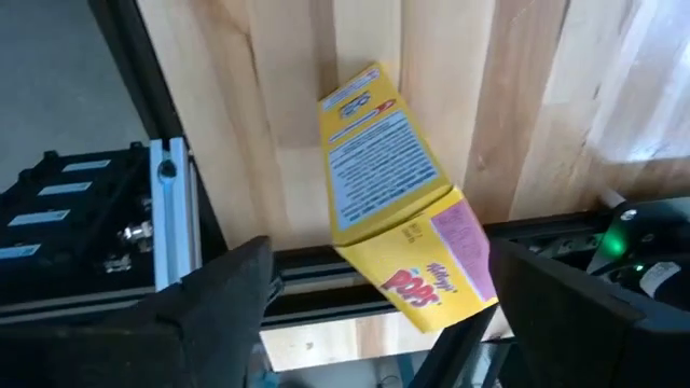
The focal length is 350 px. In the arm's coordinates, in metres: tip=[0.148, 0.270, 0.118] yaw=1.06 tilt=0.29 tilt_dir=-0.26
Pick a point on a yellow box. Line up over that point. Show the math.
Yellow box: at (400, 216)
Going straight down, the gripper lands at: (383, 249)
Error right in the picture ≈ 0.005 m
Error up in the picture ≈ 0.011 m
Picture right, in the arm's axes = (cos(yaw), sin(yaw)) = (cos(1.06), sin(1.06)) = (0.489, 0.872)
Picture up, in the arm's axes = (-sin(yaw), cos(yaw)) = (-0.872, 0.489)
Move = error right × picture right + error up × picture up = 0.005 × (0.489, 0.872) + 0.011 × (-0.872, 0.489) = (-0.007, 0.010) m
Target = tip + move = (0.148, 0.270) + (-0.007, 0.010) = (0.141, 0.280) m
Distance to move = √((-0.007)² + 0.010²) = 0.012 m
Already lined up (within 0.02 m)? 0.012 < 0.02, so yes
